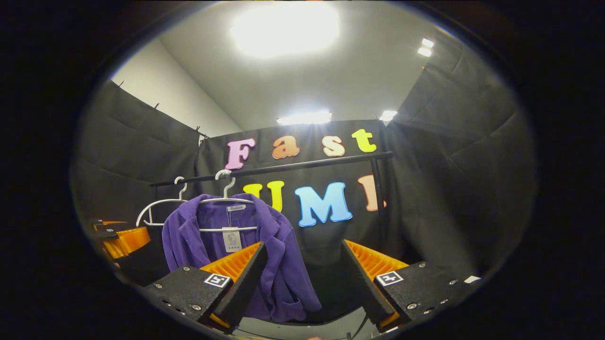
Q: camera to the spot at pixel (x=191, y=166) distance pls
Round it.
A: 43in
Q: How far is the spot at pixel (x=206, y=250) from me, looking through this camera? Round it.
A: 12in
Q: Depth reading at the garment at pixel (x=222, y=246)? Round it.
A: 13in
